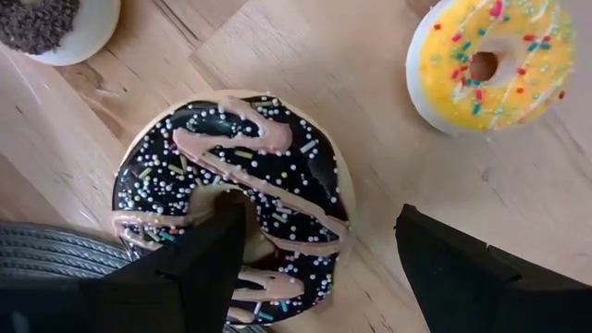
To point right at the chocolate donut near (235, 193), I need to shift 1.2 inches to the left and 0.6 inches up.
